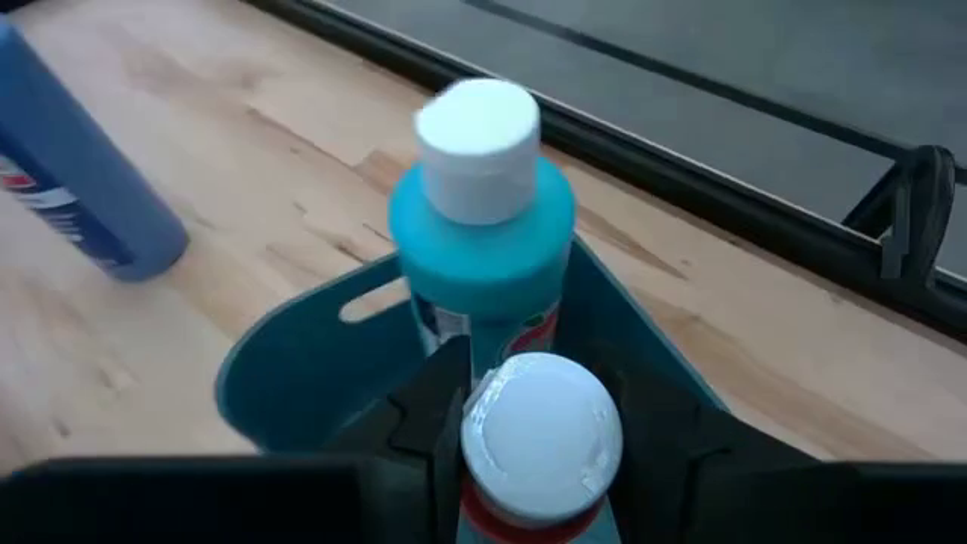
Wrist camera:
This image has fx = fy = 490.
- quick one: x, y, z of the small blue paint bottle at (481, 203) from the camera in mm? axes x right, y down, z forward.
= [-1, -16, 109]
